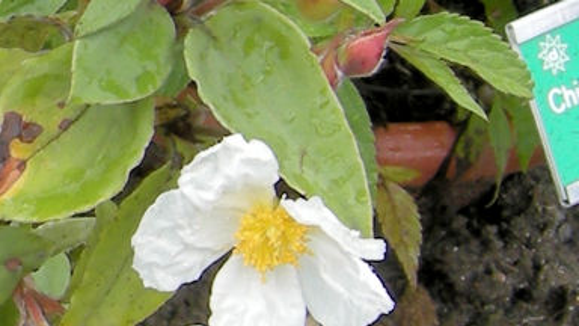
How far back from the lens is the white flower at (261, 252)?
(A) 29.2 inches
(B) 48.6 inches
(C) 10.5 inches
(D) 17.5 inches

(D) 17.5 inches

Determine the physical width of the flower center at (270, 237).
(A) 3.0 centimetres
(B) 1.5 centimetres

(B) 1.5 centimetres

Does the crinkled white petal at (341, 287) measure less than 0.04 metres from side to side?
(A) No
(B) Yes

(B) Yes

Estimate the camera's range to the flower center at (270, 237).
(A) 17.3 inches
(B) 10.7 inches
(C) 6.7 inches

(A) 17.3 inches

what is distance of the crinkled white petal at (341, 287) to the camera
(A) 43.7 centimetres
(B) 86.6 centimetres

(A) 43.7 centimetres

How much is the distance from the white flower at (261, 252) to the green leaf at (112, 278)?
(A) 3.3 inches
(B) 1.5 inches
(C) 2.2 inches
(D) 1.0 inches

(B) 1.5 inches

